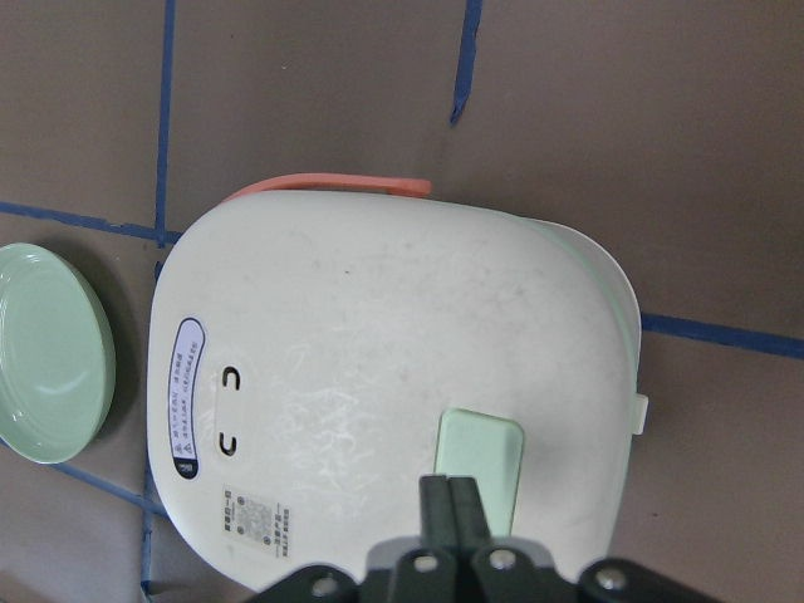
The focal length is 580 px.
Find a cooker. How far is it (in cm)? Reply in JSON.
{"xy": [377, 377], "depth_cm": 18.6}
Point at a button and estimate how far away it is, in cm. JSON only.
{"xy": [483, 460], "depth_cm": 17.6}
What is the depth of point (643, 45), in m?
0.312
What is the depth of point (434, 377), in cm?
17.9
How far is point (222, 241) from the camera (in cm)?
21.1
